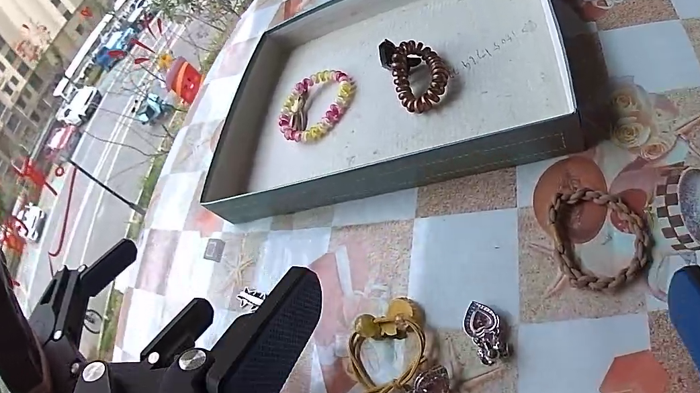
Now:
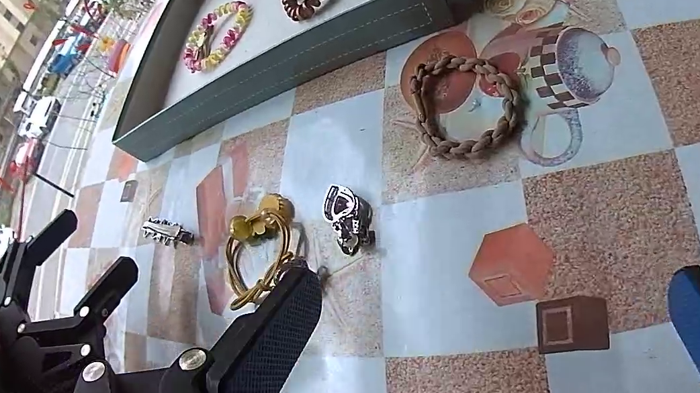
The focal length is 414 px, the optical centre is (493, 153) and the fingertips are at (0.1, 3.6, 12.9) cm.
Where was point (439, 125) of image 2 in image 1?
[574, 256]
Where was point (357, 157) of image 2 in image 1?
[491, 272]
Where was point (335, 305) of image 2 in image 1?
out of view
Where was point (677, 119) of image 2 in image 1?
out of view
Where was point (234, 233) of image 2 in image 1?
[359, 329]
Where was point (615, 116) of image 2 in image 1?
out of view
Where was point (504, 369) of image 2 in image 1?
out of view
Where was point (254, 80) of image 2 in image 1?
[374, 177]
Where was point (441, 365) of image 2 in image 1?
out of view
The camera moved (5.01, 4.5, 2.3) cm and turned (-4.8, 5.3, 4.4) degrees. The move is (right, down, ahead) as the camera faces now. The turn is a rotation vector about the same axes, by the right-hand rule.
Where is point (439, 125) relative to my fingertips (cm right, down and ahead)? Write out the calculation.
Same point in image 1: (574, 256)
Lens distortion: small
Corrected for the turn = (574, 256) rotated by (4.8, -5.3, -4.4) degrees = (540, 214)
Disparity in x = 540 - 439 = 101 px
Pixels from centre = 540 - 493 = 47 px
Depth = (focal length × move right - pixels from centre × move ahead) / disparity = (414 × 5.01 - 47 × 2.3) / 101 = (2074.14 - 108.1) / 101 = 1966.04 / 101 = 19.5 cm
Right of the camera = (x - centre x) × depth / focal length = (439 - 493) × 19.5 / 414 = -2.5 cm
Down from the camera = (y - centre y) × depth / focal length = (125 - 153) × 19.5 / 414 = -1.3 cm
Offset = (right, down, depth) - fingertips = (-2.5, -1.3, 19.5) - (0.1, 3.6, 12.9) = (-2.6, -4.9, 6.6) cm
Would closing now pinch that exact spot? no
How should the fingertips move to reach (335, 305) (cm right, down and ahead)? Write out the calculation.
Same point in image 1: out of view, so can't triangulate
Depth by eye ≈ 16.2 cm
Right of the camera ≈ -6.9 cm
Down from the camera ≈ 6.6 cm
Offset = (right, down, depth) - fingertips = (-6.9, 6.6, 16.2) - (0.1, 3.6, 12.9) = (-7.0, 3.0, 3.3) cm
Would closing now pinch that exact spot? no
